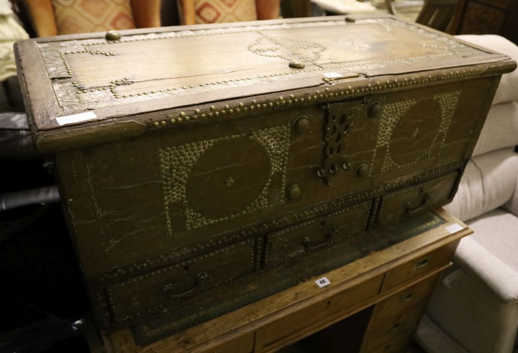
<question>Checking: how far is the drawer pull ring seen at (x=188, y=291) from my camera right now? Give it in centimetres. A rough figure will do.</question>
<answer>122 centimetres</answer>
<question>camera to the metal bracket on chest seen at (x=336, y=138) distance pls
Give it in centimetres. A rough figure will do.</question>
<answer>124 centimetres</answer>
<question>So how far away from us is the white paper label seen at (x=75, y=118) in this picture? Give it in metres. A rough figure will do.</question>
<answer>0.98 metres</answer>
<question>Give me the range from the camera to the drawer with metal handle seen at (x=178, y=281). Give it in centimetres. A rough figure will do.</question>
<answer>121 centimetres</answer>
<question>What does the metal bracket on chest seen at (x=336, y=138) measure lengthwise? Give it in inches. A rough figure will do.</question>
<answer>7 inches</answer>
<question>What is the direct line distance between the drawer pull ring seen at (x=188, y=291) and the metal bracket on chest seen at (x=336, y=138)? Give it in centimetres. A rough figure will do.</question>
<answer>44 centimetres</answer>
